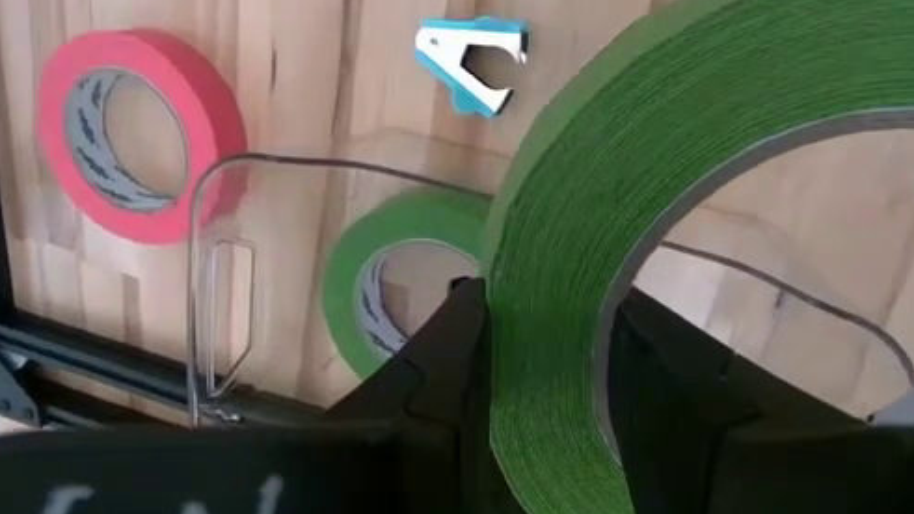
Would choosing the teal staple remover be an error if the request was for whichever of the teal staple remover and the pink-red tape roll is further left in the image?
yes

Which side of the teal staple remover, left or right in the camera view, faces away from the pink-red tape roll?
right

